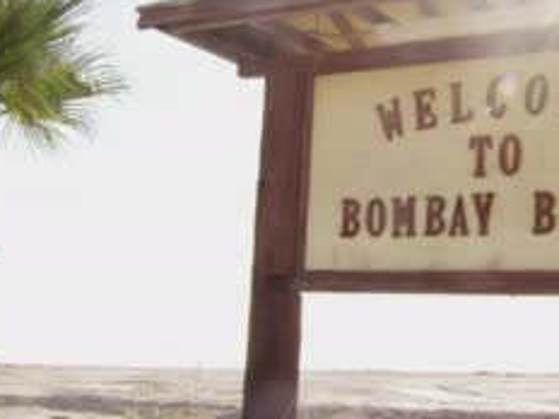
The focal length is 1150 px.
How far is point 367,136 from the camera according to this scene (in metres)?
8.37

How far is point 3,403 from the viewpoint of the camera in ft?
87.5

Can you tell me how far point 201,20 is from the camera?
844 centimetres

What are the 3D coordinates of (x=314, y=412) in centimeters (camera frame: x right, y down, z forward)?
(83, 474, 2668)

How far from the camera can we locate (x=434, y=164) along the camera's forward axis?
317 inches

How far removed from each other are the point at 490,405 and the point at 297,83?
23.9 meters

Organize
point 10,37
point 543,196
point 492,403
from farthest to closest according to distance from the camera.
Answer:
point 492,403, point 10,37, point 543,196

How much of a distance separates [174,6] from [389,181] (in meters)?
2.06

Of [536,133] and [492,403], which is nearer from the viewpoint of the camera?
[536,133]

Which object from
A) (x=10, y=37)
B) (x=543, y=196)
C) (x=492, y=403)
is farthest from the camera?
(x=492, y=403)

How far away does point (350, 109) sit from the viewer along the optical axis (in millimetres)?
8460

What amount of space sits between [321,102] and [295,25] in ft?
1.98

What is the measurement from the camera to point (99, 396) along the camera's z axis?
31.6 m

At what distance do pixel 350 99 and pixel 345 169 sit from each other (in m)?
0.52

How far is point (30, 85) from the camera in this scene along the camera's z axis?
396 inches

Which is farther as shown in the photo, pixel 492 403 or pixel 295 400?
pixel 492 403

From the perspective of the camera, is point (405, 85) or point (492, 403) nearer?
point (405, 85)

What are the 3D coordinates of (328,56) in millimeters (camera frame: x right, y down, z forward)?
(375, -1148, 8603)

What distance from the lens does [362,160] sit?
27.5ft

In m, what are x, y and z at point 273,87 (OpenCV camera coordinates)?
(-0.04, -0.93, 8.77)

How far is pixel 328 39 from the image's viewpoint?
874 centimetres

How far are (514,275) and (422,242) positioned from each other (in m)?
0.77

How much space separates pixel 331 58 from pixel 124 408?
18.4 meters
